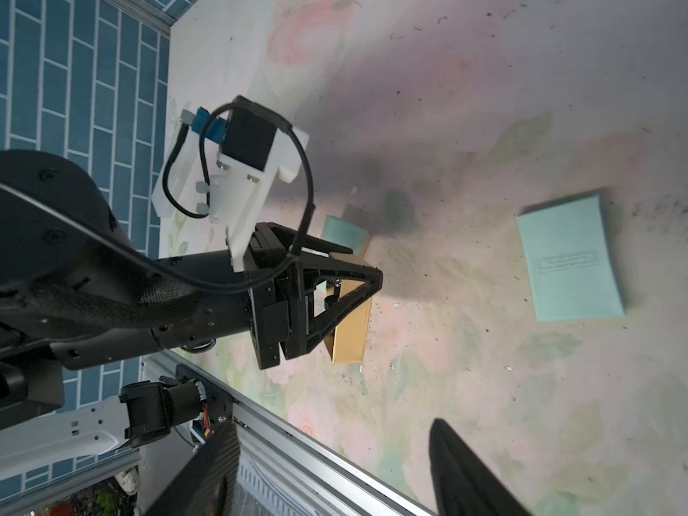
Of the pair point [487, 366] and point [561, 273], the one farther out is point [487, 366].
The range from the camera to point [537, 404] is 24.3cm.
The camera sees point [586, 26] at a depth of 24.1cm.
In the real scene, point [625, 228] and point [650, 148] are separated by 5.3cm, point to point.
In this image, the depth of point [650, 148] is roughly 21.7cm.
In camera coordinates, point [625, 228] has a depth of 22.1cm.
